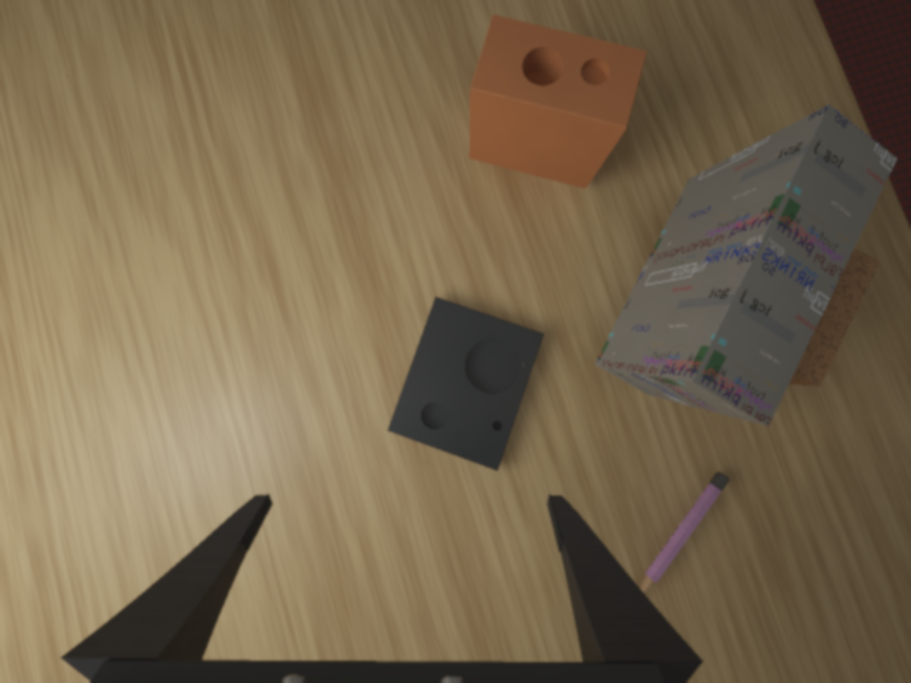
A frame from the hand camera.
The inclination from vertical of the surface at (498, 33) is 90 degrees.
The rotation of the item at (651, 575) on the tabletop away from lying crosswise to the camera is 53 degrees.
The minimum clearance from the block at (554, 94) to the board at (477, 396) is 104 mm.
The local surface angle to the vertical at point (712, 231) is 12 degrees.
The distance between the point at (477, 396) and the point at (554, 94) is 176 mm.
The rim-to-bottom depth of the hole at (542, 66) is 16 mm.
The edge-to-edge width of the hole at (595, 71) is 15 mm.
